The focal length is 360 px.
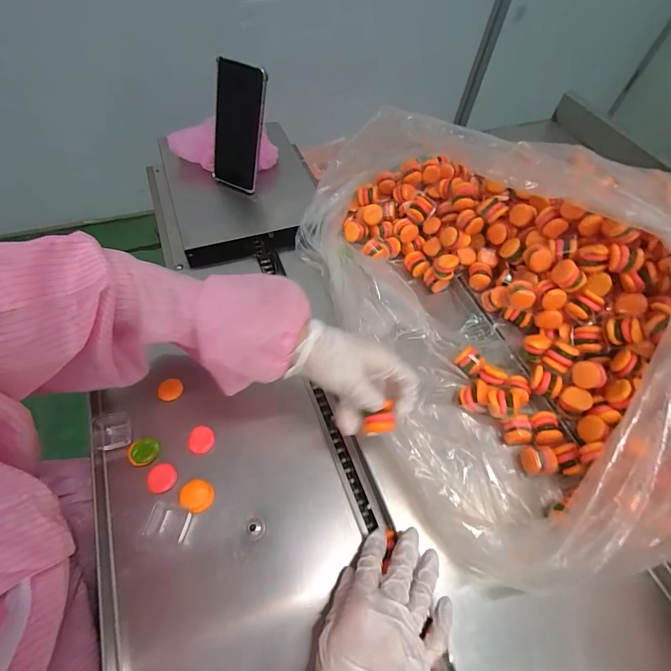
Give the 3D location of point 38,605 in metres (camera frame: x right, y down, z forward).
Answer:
(-0.200, 0.182, 0.246)

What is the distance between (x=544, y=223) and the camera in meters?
0.45

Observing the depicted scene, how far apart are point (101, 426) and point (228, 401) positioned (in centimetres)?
13.2

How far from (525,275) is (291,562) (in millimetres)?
430

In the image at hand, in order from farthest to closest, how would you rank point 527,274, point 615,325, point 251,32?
point 251,32, point 527,274, point 615,325

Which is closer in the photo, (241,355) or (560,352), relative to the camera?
(241,355)

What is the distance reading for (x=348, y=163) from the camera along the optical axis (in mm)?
530

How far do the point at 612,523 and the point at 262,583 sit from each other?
0.31m

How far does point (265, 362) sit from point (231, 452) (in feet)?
0.55

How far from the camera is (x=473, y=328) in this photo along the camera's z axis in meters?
0.51

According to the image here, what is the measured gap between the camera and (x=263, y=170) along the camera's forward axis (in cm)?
61.1

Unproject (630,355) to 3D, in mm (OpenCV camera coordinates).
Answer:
(332, 23, 410)

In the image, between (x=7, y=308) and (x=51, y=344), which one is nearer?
(x=7, y=308)

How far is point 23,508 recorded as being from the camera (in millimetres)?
251

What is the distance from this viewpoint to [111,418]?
0.40 meters

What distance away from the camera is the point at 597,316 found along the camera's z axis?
1.437 ft

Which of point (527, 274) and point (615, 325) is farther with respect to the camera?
point (527, 274)

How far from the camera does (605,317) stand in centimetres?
43.2

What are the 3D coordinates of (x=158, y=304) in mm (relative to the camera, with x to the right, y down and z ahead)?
(-149, -26, 307)

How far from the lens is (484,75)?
171.4 centimetres

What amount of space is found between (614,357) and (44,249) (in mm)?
571

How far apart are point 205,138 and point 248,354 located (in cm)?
45.4

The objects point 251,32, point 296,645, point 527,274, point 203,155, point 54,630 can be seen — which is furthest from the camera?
point 251,32
